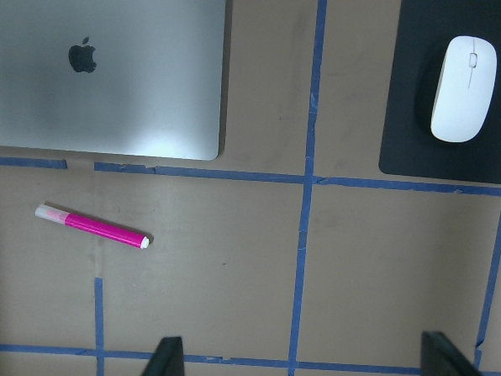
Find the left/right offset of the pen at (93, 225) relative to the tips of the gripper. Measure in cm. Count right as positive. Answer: -22.1
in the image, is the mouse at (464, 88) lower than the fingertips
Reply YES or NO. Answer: NO
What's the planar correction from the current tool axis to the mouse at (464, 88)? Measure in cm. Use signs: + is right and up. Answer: (+19.5, +15.5)
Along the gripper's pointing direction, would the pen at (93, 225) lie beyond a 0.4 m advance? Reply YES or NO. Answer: NO
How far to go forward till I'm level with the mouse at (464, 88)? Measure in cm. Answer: 27.0
